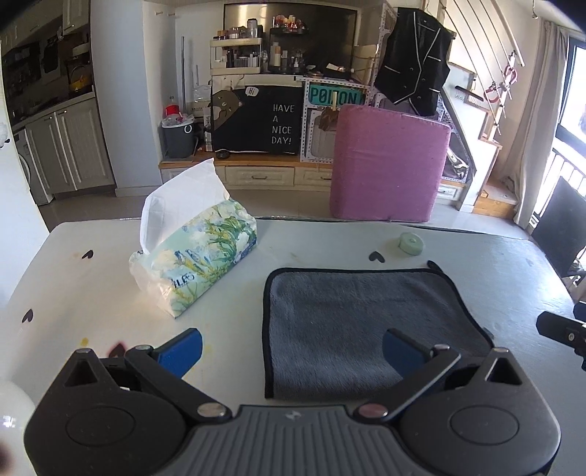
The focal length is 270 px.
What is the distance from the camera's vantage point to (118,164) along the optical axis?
1.667 metres

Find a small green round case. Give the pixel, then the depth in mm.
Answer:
(411, 244), 445 mm

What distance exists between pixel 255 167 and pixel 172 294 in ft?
5.448

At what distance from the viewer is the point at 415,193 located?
5.410 ft

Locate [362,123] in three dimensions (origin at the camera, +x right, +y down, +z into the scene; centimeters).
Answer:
(39.9, -80.4, 134.5)

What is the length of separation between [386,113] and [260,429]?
164.6 centimetres

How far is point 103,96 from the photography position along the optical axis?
4.133ft

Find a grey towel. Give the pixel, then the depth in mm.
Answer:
[359, 322], 334 mm

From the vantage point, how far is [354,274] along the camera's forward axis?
394mm

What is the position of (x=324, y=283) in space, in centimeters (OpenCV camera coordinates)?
(4.5, 2.4, 37.6)

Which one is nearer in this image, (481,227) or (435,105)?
(435,105)

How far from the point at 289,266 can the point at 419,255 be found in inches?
9.22

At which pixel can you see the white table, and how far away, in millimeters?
[92,293], 340 millimeters

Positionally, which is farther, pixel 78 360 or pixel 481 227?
pixel 481 227

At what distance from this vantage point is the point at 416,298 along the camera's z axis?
0.366 meters

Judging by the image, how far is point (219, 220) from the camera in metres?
0.355

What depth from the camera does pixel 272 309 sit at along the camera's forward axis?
0.333 meters

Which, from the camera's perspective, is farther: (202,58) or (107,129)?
(202,58)

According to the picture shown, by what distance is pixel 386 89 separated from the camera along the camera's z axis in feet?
4.425

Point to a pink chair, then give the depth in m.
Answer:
(388,165), 1.509 m

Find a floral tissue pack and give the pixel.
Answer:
[194,264]

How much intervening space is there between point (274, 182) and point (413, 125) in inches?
40.23
